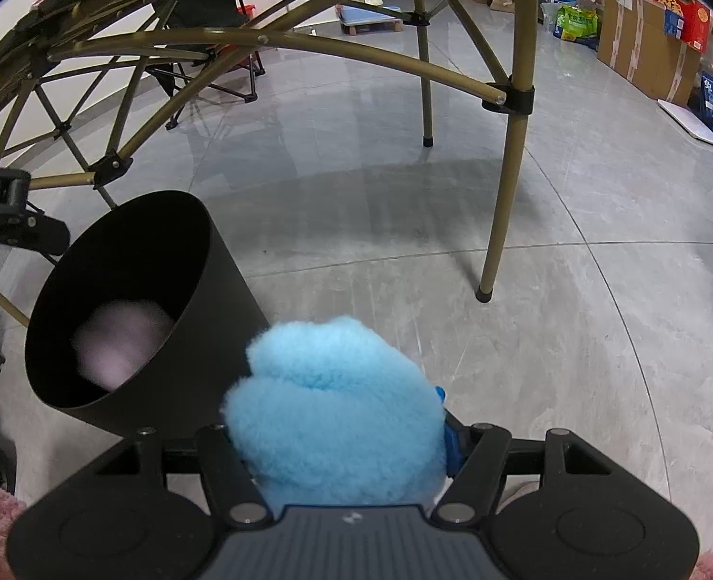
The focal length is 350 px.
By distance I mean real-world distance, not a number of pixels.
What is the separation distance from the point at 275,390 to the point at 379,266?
1.540 ft

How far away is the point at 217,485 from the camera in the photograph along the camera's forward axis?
0.061 meters

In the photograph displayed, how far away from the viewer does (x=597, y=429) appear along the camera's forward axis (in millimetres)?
366

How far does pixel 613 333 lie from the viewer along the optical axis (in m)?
0.440

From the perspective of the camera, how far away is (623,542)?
1.36 inches

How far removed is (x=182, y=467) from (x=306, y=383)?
0.149 feet

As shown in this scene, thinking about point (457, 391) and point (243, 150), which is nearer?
point (457, 391)

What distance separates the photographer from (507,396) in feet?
1.361

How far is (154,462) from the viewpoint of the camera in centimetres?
6.6

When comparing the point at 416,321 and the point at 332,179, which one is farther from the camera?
the point at 332,179

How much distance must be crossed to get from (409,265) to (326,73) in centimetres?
97.5

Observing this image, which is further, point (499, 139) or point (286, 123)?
point (286, 123)

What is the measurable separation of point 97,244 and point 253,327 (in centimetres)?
20.1

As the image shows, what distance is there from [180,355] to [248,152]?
29.92 inches

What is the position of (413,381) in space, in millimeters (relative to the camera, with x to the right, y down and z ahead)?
(18, 29, 110)

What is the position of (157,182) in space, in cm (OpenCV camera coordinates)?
(-54.2, -30.8, 83.6)

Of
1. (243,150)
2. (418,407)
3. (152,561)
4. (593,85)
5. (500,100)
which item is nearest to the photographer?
(152,561)

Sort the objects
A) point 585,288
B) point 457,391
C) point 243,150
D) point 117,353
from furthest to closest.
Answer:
point 243,150 > point 585,288 > point 457,391 > point 117,353

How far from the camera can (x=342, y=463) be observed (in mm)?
86

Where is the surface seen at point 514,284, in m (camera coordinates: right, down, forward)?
(0.244, -0.013, 0.513)

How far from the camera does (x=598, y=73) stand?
3.702 feet

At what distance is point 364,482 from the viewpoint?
8.5 cm

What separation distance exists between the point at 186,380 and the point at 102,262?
8.09 inches
